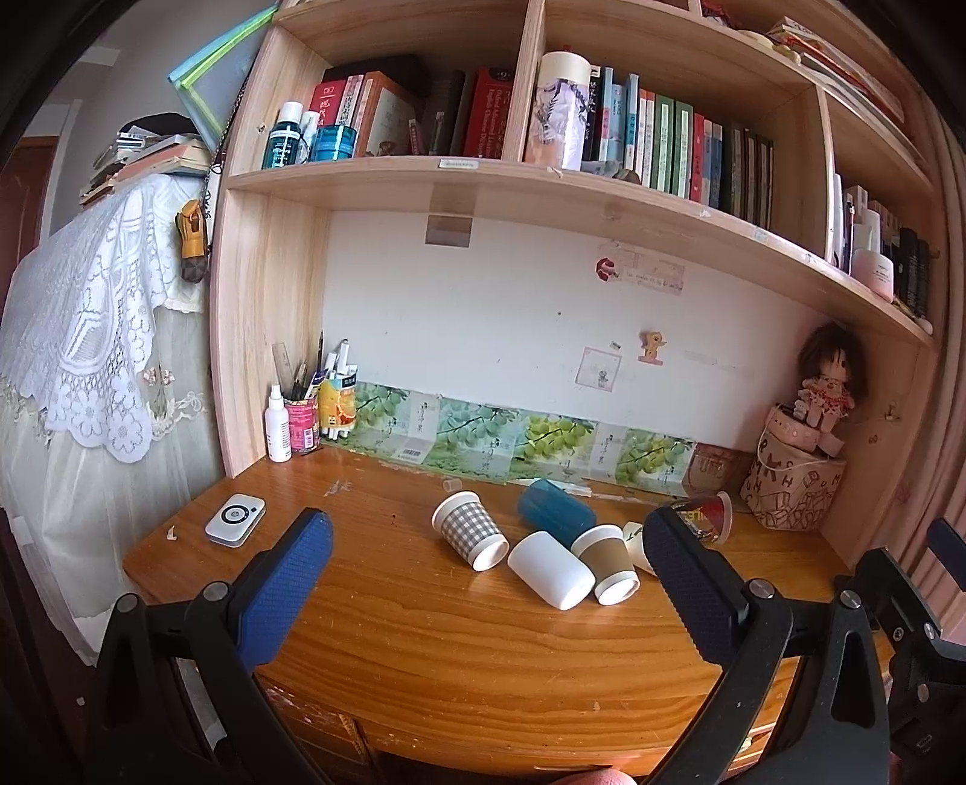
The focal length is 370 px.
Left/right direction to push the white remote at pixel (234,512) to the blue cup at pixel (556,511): right.
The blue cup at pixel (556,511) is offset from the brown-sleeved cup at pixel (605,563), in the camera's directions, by 41 millimetres to the left, 36 millimetres up and 107 millimetres forward.
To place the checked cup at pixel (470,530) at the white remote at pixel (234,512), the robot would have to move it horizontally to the left in the image.
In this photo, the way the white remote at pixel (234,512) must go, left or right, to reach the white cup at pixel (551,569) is right.
